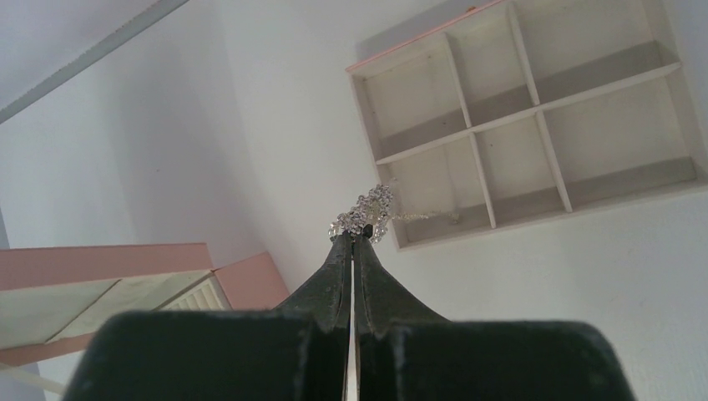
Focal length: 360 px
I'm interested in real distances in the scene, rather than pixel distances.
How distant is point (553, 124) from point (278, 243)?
~0.288 meters
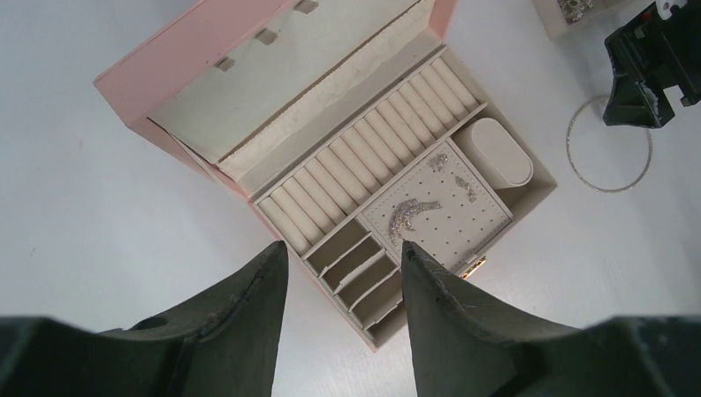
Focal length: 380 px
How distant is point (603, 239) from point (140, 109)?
~0.484 meters
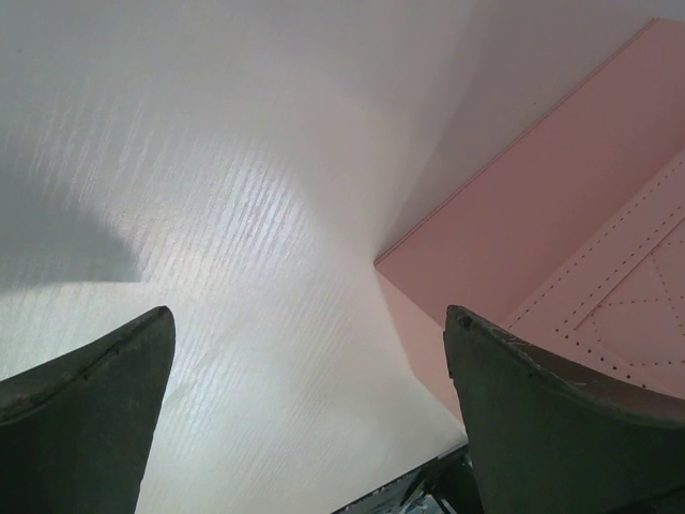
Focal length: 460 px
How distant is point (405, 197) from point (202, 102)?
~0.117 meters
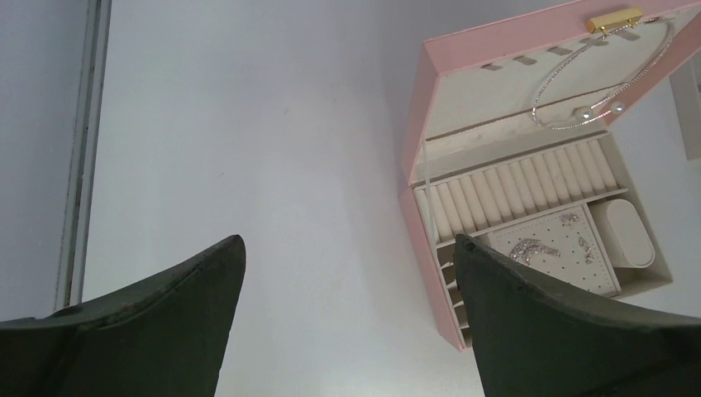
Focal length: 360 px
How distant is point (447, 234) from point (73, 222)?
~0.445 meters
